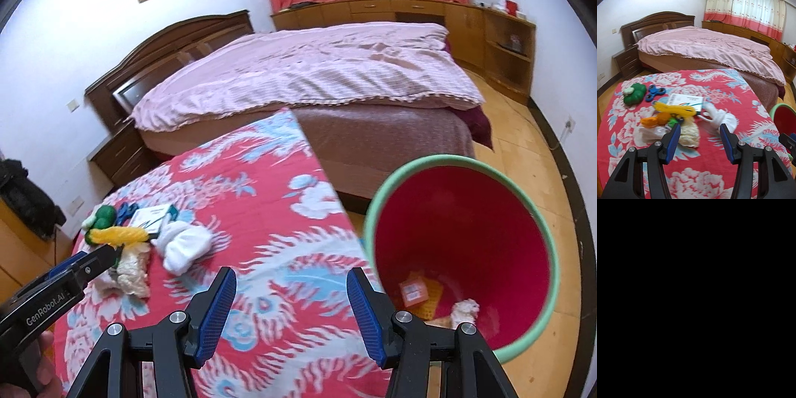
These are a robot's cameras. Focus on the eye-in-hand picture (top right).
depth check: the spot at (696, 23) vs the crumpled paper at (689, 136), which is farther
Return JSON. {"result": "spot at (696, 23)"}
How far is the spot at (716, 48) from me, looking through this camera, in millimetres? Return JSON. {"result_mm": 728}
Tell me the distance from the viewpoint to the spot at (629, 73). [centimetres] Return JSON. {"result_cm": 125.4}
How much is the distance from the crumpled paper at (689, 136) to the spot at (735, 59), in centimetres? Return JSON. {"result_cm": 67.2}
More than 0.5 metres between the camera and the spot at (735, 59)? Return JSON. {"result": true}
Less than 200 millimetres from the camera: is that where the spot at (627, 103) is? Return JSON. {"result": false}
